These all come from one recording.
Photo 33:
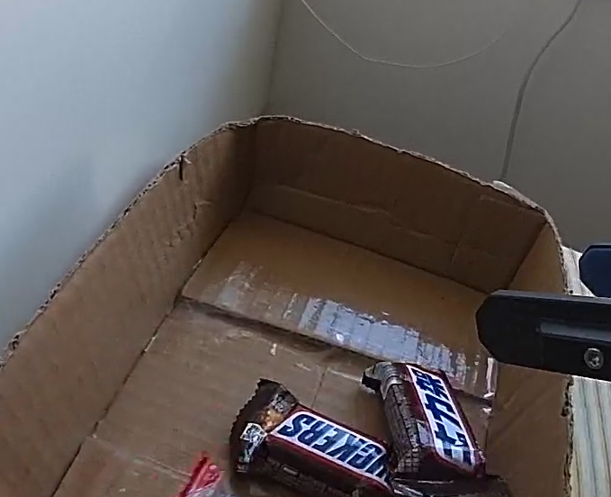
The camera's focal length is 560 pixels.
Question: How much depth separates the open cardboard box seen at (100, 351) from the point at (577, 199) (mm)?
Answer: ~465 millimeters

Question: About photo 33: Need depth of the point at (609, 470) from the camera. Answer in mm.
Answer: ~218 millimeters

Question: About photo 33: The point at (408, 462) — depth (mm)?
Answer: ~171 millimeters

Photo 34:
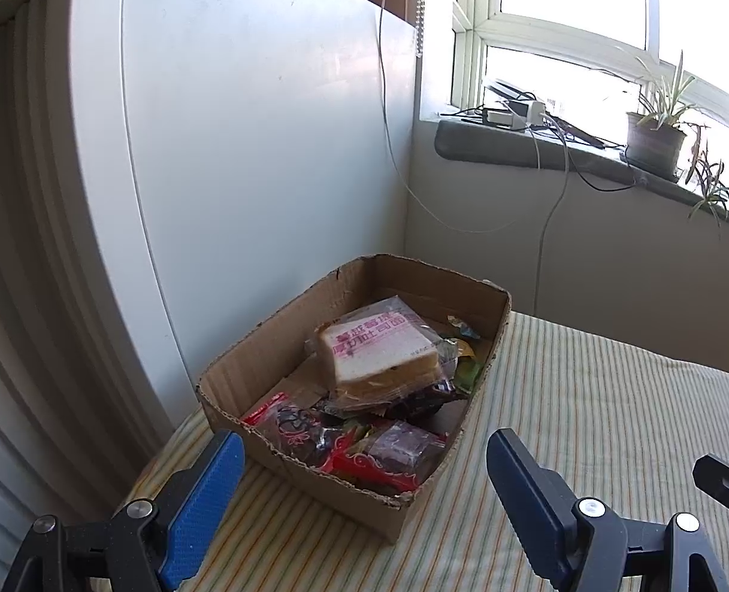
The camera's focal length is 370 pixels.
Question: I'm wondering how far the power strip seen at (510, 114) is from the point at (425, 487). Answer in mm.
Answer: ~766 millimeters

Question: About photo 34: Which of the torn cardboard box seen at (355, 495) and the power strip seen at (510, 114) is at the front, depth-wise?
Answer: the torn cardboard box

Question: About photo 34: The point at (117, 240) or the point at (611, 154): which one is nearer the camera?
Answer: the point at (117, 240)

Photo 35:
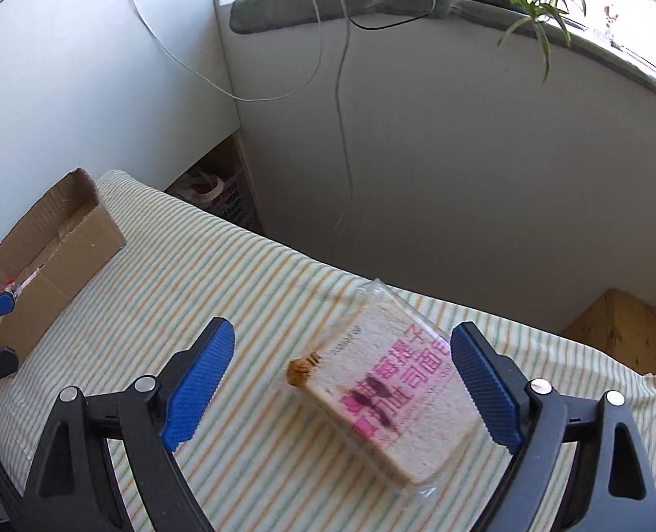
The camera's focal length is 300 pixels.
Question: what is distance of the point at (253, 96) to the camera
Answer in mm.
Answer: ~561 millimeters

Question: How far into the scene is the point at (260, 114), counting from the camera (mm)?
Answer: ~592 millimeters

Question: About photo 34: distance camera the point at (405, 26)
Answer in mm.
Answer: ~524 millimeters

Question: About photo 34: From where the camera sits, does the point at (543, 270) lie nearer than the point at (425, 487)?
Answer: no

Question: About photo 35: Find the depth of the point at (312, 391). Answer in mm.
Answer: ~163 millimeters

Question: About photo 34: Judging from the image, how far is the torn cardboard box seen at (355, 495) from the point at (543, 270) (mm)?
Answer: ~669 millimeters

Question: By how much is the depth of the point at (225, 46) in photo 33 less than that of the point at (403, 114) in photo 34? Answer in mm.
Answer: 163 millimeters

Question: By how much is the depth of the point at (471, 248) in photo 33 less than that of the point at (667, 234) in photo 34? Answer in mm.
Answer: 269 millimeters

